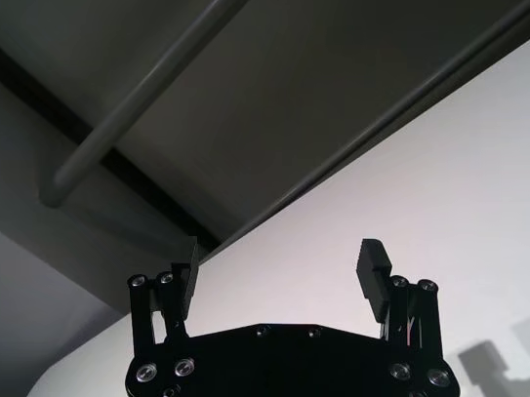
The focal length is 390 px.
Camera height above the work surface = 20.5 cm.
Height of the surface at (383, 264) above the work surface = 9.8 cm.
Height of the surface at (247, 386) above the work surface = 13.9 cm.
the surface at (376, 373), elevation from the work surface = 11.6 cm.
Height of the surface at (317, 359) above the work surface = 12.7 cm.
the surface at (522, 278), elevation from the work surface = 0.0 cm.
